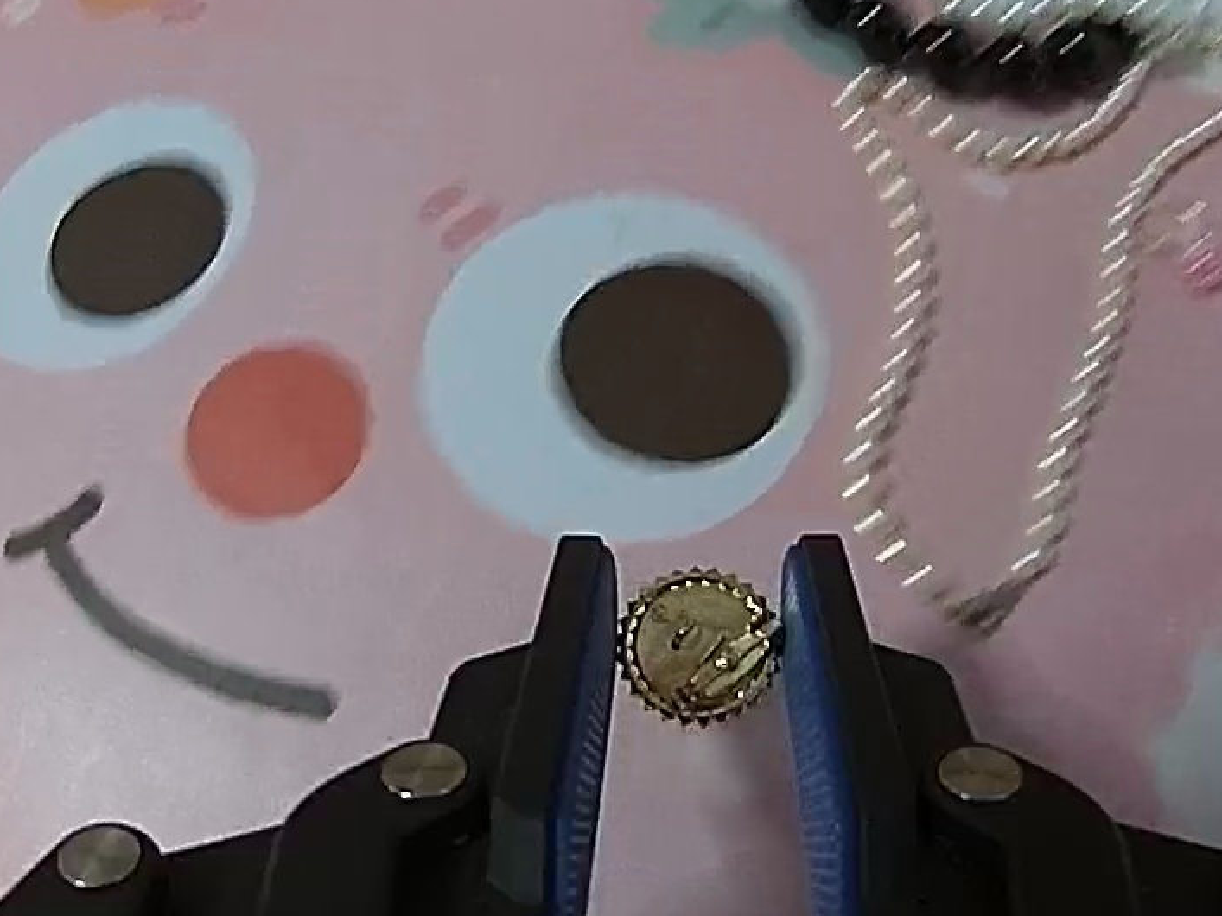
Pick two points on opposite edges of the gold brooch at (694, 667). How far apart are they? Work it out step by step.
Actual size: about 2.0 cm
Edges: (686, 726), (710, 568)
Size in pixels = sqrt((710 - 686)^2 + (726 - 568)^2) = 160 px
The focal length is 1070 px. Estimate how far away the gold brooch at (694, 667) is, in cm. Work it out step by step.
Depth = focal length * actual size / size in pixels = 1070 * 2.0 / 160 = 13.4 cm
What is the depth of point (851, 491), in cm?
16.9
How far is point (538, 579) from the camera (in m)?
0.160
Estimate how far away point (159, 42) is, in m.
0.228
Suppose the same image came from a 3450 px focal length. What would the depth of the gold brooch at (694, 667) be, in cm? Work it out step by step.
Depth = focal length * actual size / size in pixels = 3450 * 2.0 / 160 = 43.1 cm
